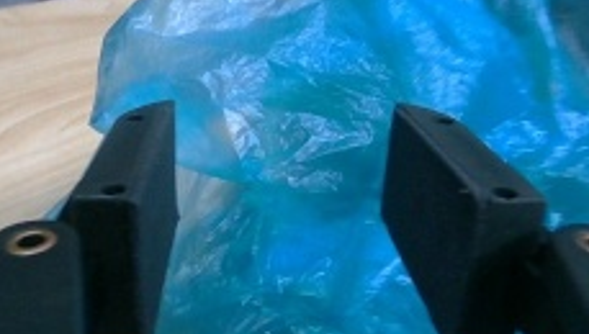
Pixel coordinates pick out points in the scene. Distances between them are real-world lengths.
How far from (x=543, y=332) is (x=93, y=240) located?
59 mm

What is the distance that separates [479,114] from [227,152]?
0.240 ft

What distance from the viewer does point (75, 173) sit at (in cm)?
35.4

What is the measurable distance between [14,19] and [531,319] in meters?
0.463

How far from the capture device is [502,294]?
0.081 metres

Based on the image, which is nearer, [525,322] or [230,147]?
[525,322]

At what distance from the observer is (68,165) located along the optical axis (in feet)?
1.168

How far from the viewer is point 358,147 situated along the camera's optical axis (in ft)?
0.462

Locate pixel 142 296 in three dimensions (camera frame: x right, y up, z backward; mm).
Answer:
(-22, -18, -78)

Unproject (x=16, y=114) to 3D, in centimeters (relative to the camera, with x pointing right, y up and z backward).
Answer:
(-19.3, 3.6, -36.7)

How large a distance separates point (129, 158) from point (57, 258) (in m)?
0.023

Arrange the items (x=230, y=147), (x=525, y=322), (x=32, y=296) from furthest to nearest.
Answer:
(x=230, y=147)
(x=525, y=322)
(x=32, y=296)

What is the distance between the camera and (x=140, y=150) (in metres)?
0.086

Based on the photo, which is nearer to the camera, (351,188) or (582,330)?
(582,330)

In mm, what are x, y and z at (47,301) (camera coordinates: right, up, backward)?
(-26, -14, -57)

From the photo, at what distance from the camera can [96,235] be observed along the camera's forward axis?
73 millimetres

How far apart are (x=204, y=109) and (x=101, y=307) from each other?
73mm

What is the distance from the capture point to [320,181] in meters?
0.140

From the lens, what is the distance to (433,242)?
90 mm

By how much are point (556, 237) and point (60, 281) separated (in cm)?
6.0

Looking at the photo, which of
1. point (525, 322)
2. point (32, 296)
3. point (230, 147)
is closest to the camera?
point (32, 296)

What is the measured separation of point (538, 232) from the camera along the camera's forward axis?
0.254ft
